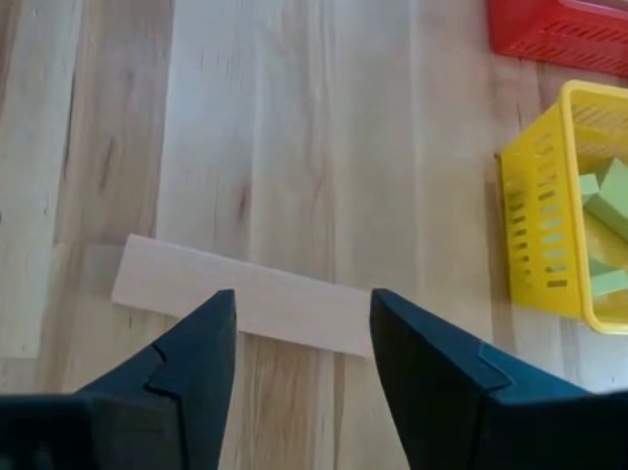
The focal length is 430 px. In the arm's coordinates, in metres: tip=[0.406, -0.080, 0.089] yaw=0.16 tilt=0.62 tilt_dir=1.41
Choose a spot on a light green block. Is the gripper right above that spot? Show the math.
Light green block: at (589, 182)
Where the gripper would land: (247, 317)
Error right in the picture ≈ 0.175 m
Error up in the picture ≈ 0.070 m
Picture right, in the arm's axes = (cos(yaw), sin(yaw)) = (cos(0.16), sin(0.16)) = (0.987, 0.159)
Picture up, in the arm's axes = (-sin(yaw), cos(yaw)) = (-0.159, 0.987)
Move = error right × picture right + error up × picture up = 0.175 × (0.987, 0.159) + 0.070 × (-0.159, 0.987) = (0.162, 0.097) m
Target = tip + move = (0.406, -0.080) + (0.162, 0.097) = (0.568, 0.017) m
Distance to move = √(0.162² + 0.097²) = 0.189 m
Lined up (within 0.02 m)? 0.189 ≥ 0.02, so no
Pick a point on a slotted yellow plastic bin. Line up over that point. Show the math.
Slotted yellow plastic bin: at (606, 121)
Where the gripper would land: (247, 317)
Error right in the picture ≈ 0.183 m
Error up in the picture ≈ 0.101 m
Picture right, in the arm's axes = (cos(yaw), sin(yaw)) = (cos(0.16), sin(0.16)) = (0.987, 0.159)
Picture up, in the arm's axes = (-sin(yaw), cos(yaw)) = (-0.159, 0.987)
Move = error right × picture right + error up × picture up = 0.183 × (0.987, 0.159) + 0.101 × (-0.159, 0.987) = (0.165, 0.129) m
Target = tip + move = (0.406, -0.080) + (0.165, 0.129) = (0.571, 0.049) m
Distance to move = √(0.165² + 0.129²) = 0.209 m
Already lined up (within 0.02 m)? 0.209 ≥ 0.02, so no
